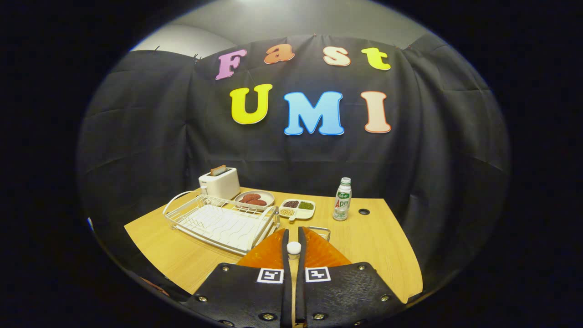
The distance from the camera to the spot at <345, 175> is 86.5 cm.
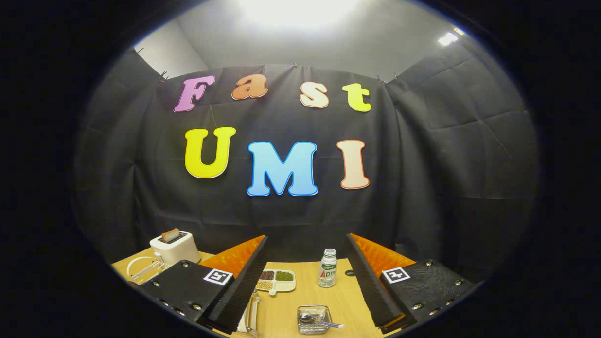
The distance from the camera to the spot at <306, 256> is 73.7 cm.
